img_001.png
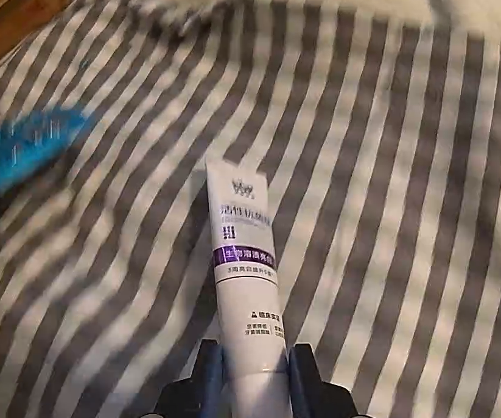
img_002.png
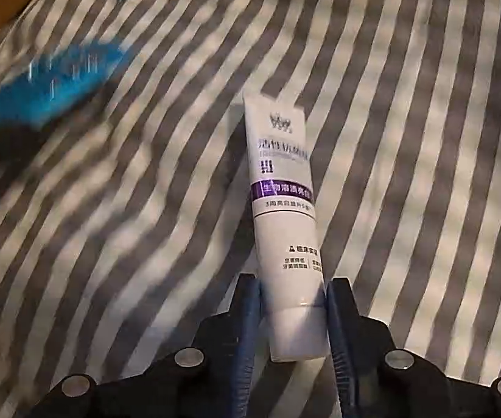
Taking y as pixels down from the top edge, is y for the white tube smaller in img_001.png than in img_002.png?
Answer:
no
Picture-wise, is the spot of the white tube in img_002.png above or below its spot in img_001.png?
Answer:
above
